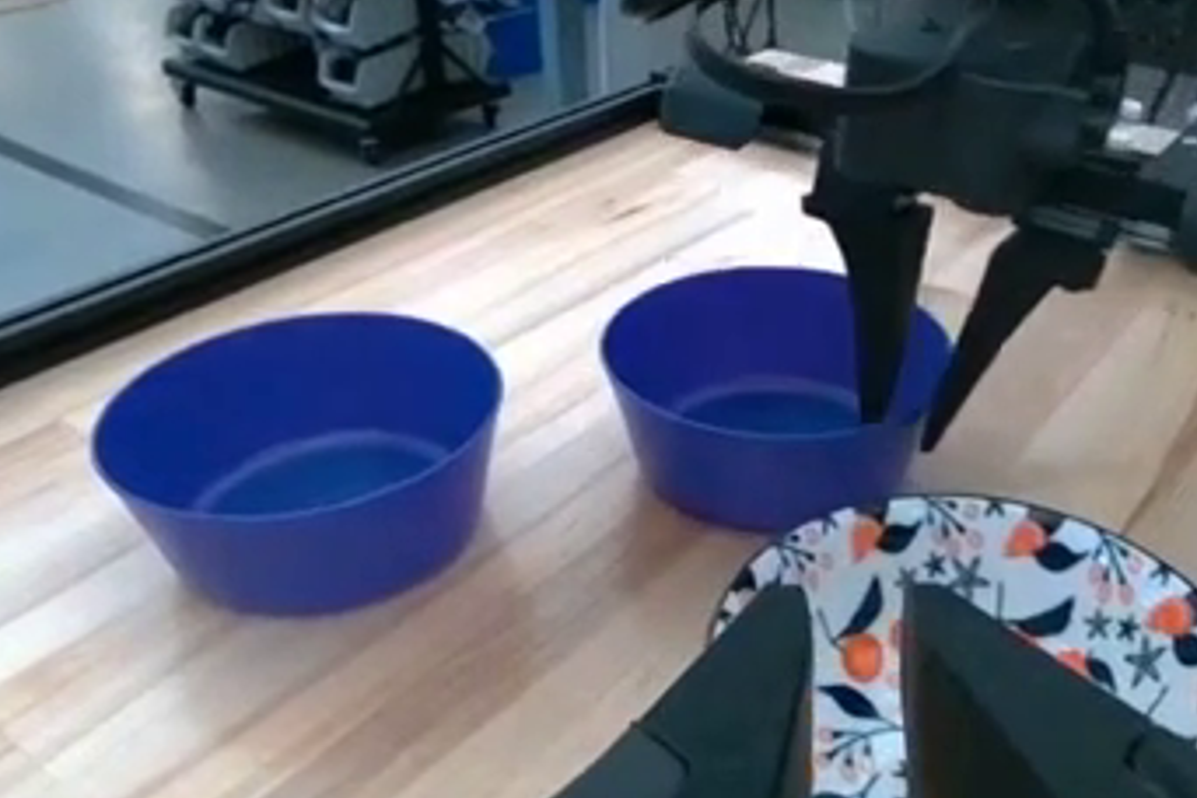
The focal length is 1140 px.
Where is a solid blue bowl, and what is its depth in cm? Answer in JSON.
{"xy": [295, 449], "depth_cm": 39.7}
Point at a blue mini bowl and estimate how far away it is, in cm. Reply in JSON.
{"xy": [729, 348], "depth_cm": 43.4}
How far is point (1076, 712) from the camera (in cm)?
7.7
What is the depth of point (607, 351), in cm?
37.5
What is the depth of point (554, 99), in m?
3.05
